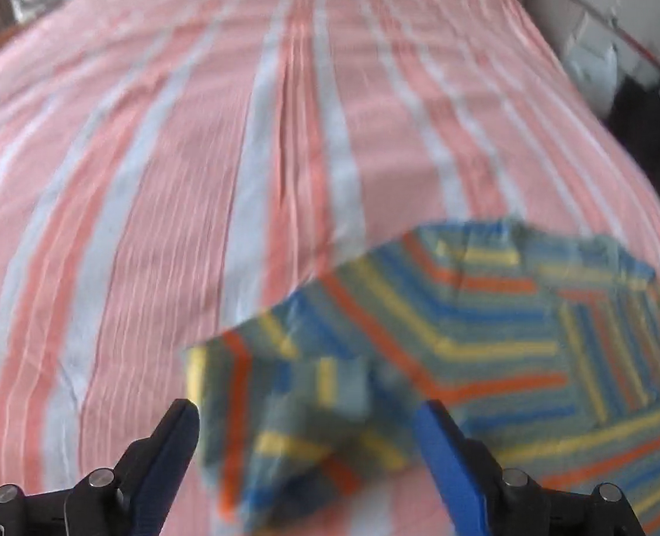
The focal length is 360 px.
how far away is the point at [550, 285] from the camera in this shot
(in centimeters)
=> Approximately 30.1 cm.
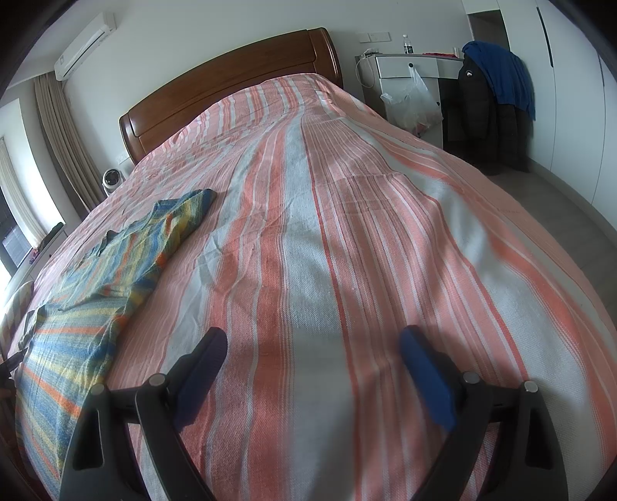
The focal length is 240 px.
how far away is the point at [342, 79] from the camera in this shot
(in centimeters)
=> Approximately 128.9 cm.
